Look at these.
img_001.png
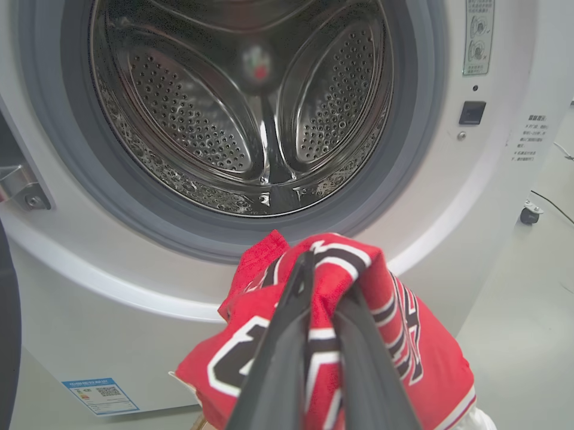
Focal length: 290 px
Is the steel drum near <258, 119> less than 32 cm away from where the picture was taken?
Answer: No
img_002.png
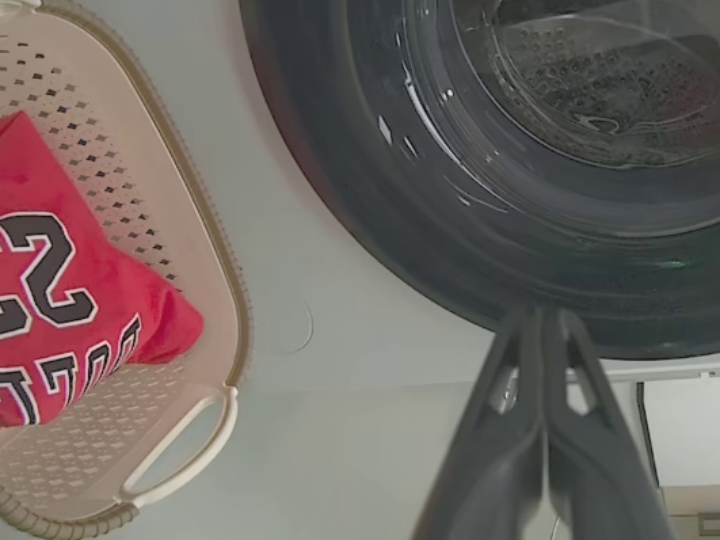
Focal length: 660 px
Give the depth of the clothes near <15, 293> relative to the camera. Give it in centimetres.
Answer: About 42.7 cm
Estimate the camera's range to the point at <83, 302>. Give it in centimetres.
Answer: About 45.7 cm
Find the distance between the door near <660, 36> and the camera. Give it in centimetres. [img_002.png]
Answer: About 41.8 cm
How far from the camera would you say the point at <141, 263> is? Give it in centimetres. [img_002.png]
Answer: About 50.7 cm
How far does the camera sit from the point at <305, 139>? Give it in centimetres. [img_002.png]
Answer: About 44.3 cm
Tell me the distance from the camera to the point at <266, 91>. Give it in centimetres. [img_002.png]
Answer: About 43.8 cm
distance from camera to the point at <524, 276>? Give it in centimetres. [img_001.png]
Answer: About 69.3 cm
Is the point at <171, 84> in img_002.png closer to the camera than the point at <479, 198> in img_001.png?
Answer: No
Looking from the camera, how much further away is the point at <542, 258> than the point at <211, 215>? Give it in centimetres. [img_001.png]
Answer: About 42.4 cm
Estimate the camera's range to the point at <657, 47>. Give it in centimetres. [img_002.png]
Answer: About 42.2 cm
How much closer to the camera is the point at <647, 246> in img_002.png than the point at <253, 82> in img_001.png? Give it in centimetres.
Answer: 13.0 cm
